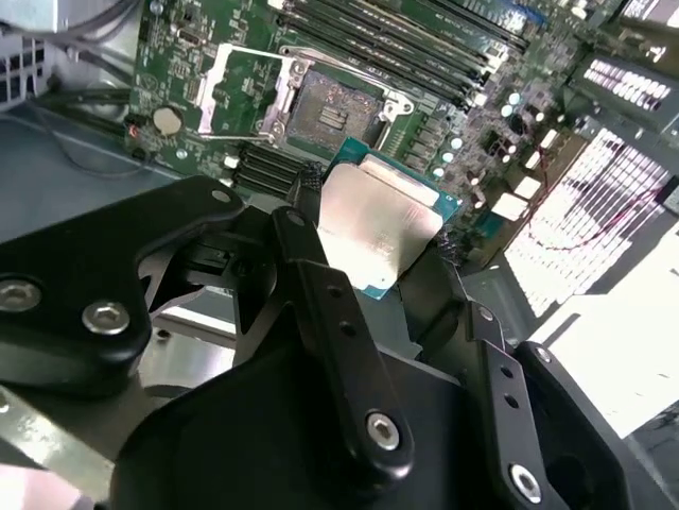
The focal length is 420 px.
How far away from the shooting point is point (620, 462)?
0.082 m

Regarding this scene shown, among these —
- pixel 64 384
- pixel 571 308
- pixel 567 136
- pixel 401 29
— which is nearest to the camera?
pixel 64 384

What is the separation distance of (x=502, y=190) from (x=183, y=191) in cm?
27.8

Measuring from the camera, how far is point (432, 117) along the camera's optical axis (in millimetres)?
306

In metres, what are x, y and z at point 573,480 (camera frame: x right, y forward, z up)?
(0.050, 0.088, -0.048)

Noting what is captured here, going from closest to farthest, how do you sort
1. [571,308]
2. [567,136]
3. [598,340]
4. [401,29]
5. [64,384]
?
[64,384] → [571,308] → [401,29] → [567,136] → [598,340]

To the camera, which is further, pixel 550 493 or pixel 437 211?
pixel 437 211

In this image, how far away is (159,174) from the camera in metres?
0.332

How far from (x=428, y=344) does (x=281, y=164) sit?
23.8 cm

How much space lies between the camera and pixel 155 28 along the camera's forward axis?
0.281 meters

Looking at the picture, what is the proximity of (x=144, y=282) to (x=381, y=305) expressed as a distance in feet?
0.813

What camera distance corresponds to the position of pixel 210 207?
98 millimetres

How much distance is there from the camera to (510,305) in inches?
11.67

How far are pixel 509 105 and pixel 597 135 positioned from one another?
6.1cm

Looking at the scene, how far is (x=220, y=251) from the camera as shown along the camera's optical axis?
0.333 feet

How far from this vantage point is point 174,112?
30.8cm

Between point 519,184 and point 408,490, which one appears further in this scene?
point 519,184

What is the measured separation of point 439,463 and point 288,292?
4.3cm

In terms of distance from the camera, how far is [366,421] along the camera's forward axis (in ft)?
0.202

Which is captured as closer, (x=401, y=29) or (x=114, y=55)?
(x=401, y=29)

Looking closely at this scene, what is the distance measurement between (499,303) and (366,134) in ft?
0.516

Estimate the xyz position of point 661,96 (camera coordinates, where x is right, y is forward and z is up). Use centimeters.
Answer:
(16.5, 21.2, 8.0)

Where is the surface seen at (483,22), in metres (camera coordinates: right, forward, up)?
(0.095, 0.272, 0.150)
